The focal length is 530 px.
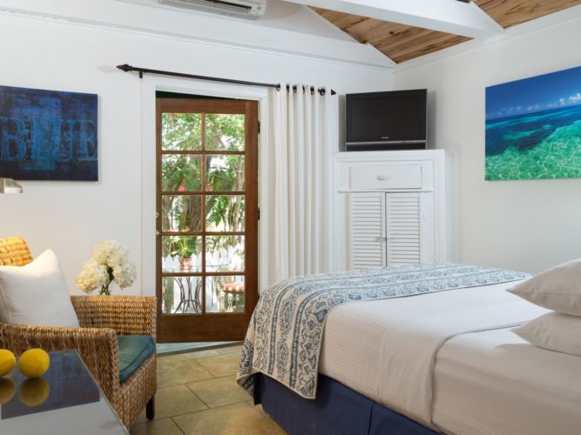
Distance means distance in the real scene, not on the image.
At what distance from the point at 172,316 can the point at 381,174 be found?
2.10 m

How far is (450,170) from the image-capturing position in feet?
15.0

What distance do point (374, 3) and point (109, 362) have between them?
2.77 metres

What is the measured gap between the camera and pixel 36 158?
3454mm

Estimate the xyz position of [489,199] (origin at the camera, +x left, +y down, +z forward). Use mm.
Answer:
(-1577, -142, 4214)

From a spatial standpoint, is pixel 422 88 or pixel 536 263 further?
pixel 422 88

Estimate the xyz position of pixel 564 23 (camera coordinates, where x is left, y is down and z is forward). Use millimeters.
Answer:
(-1891, -1341, 3696)

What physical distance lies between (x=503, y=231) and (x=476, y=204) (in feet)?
1.11

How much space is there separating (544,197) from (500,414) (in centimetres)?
273

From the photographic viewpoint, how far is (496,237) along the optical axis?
13.7 feet

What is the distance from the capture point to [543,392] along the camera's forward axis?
1.39m

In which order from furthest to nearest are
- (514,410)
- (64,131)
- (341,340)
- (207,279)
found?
(207,279)
(64,131)
(341,340)
(514,410)

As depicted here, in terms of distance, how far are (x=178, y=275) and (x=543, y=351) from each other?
3.18m

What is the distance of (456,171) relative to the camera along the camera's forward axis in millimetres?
4507

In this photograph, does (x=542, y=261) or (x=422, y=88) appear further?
(x=422, y=88)

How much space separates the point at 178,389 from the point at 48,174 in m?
1.66

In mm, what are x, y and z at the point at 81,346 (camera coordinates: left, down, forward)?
(838, 519, 2092)

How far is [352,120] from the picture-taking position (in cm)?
468

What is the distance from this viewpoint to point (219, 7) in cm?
392

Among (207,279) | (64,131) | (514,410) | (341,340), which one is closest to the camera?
(514,410)

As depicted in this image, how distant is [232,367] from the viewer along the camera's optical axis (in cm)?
360

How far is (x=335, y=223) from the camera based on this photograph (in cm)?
468

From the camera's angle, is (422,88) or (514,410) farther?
(422,88)
